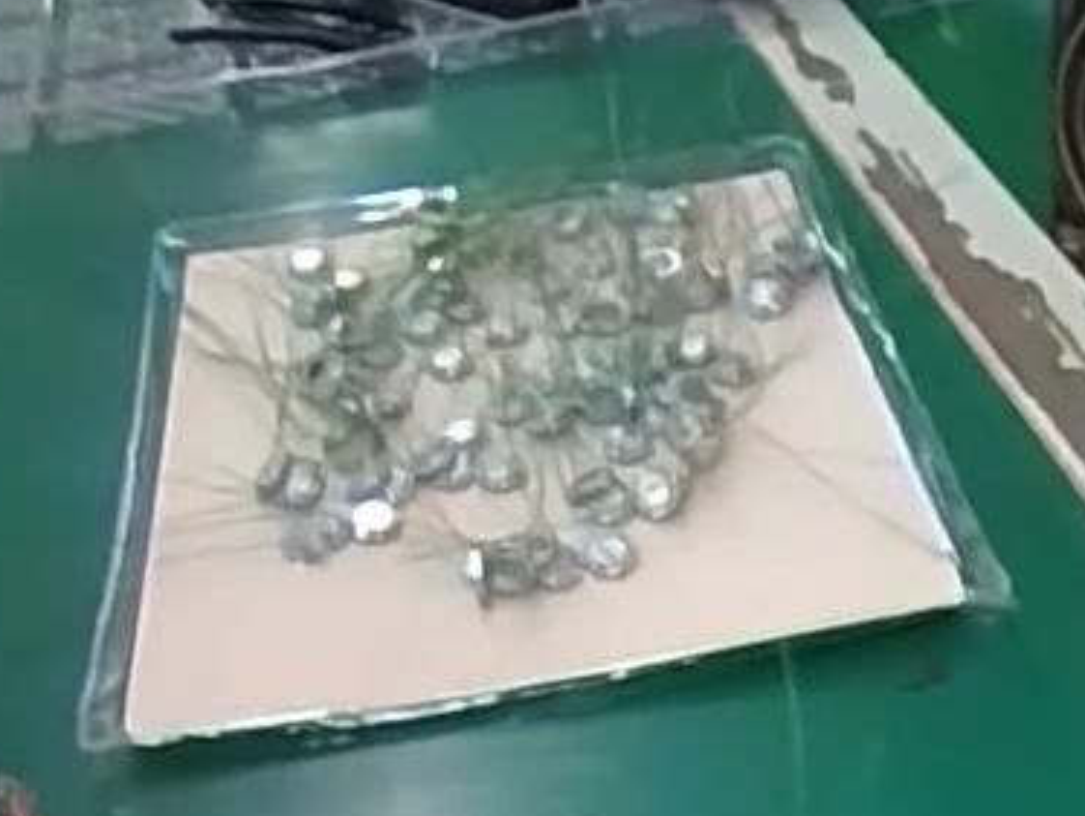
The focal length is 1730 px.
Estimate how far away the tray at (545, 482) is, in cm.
46.0
